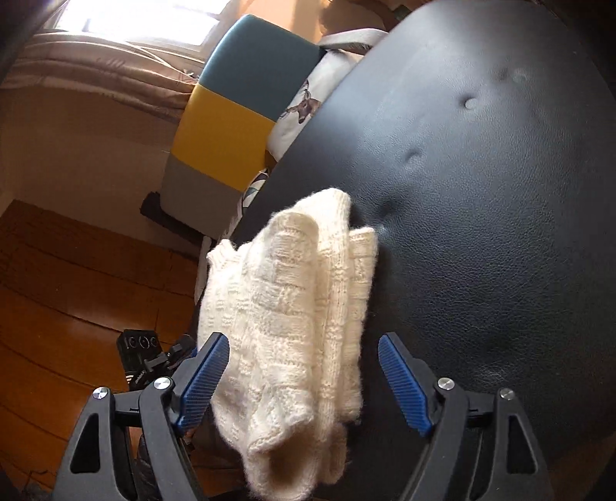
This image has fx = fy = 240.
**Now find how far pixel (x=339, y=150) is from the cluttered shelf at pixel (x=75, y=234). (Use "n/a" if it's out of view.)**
n/a

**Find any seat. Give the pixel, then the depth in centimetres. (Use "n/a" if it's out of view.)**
(x=481, y=231), 11.2 centimeters

